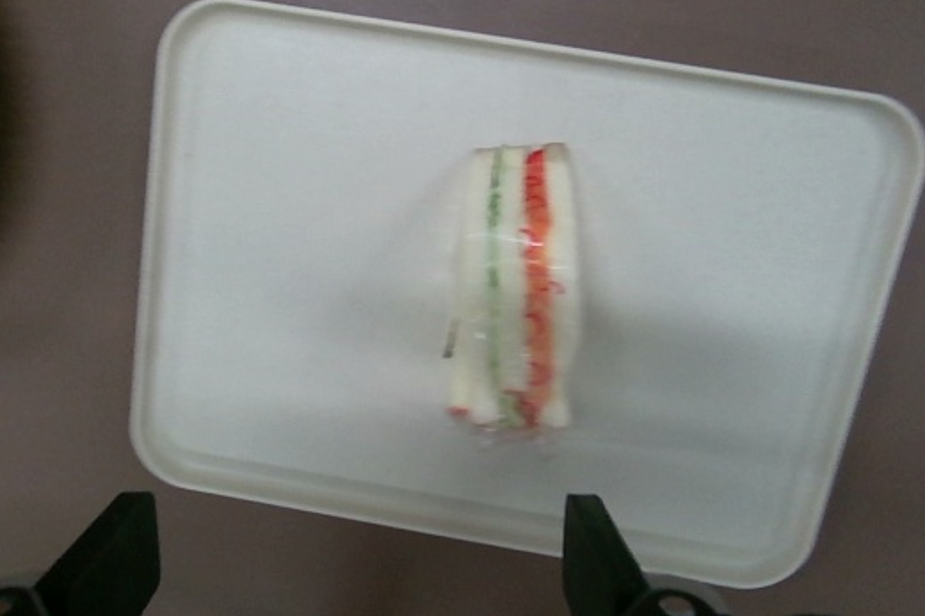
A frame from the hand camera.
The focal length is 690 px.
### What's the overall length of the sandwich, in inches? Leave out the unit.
5.7

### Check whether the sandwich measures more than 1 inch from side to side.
yes

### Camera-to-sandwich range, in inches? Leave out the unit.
13.4

